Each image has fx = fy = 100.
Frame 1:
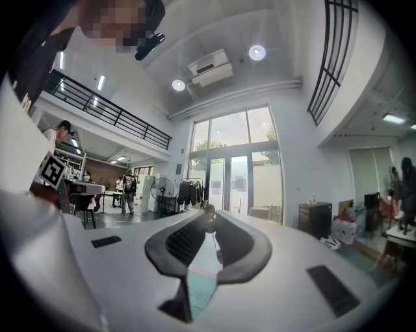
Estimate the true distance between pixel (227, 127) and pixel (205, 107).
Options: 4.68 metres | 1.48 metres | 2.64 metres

1.48 metres

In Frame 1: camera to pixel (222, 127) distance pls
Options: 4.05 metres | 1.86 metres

4.05 metres

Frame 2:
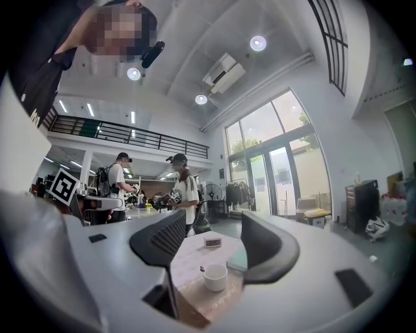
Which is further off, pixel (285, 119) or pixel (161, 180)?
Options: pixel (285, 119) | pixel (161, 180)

pixel (161, 180)

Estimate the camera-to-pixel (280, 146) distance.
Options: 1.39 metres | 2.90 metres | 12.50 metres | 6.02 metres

2.90 metres

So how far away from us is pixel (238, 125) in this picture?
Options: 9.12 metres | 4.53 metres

4.53 metres

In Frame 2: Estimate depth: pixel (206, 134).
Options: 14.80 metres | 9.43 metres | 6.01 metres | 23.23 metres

6.01 metres

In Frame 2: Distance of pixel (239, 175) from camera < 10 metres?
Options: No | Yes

Yes

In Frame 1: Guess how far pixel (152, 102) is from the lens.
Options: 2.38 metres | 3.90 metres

3.90 metres

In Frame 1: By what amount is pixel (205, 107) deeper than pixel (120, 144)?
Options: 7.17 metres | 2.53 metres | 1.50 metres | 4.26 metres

1.50 metres

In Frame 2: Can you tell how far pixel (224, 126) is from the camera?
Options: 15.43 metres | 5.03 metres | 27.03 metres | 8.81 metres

5.03 metres

